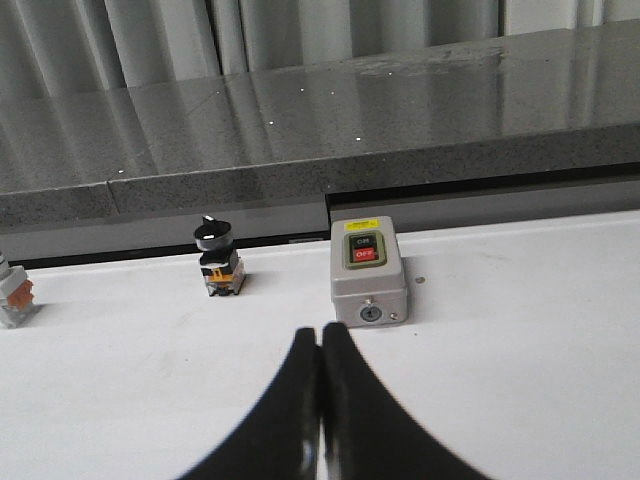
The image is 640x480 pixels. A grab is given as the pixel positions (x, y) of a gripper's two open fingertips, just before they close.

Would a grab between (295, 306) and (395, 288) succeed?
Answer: No

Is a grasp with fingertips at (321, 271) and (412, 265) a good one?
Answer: Yes

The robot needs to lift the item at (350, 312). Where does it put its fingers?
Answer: [[322, 278], [412, 269]]

